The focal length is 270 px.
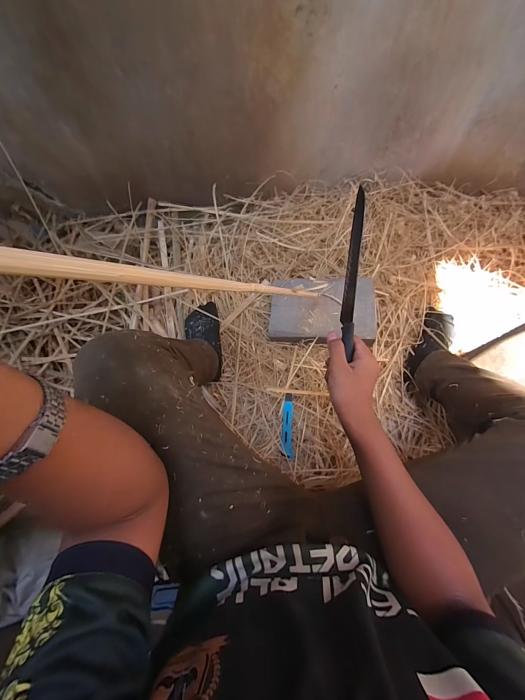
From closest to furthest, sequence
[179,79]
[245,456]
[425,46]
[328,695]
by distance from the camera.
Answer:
[328,695] → [245,456] → [425,46] → [179,79]

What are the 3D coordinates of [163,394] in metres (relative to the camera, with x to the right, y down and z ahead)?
(-0.118, 0.052, 0.318)

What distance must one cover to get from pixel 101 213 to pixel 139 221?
151mm

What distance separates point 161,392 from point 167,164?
0.910 metres

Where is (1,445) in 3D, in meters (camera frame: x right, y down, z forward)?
(-0.131, 0.048, 0.134)

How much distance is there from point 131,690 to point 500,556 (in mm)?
394

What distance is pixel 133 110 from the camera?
737 mm

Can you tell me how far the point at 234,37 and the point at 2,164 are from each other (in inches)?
33.83

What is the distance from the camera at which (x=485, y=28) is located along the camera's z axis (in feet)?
1.806

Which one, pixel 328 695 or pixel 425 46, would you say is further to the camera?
pixel 425 46

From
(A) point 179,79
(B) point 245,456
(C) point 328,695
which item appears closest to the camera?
(C) point 328,695

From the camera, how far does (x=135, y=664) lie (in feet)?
0.600

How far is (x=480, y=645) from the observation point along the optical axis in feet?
0.726

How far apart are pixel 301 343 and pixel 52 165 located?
0.979 m

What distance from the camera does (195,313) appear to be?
0.791m

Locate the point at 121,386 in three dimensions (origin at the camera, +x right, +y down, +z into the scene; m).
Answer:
(-0.156, 0.040, 0.297)

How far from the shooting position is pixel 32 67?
0.643m

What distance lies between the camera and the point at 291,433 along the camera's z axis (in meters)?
0.662

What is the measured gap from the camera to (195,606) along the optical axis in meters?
0.289

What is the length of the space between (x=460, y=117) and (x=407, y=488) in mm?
926

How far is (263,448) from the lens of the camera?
698mm

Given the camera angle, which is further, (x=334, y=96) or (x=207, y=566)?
(x=334, y=96)

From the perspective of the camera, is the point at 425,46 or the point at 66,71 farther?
the point at 66,71
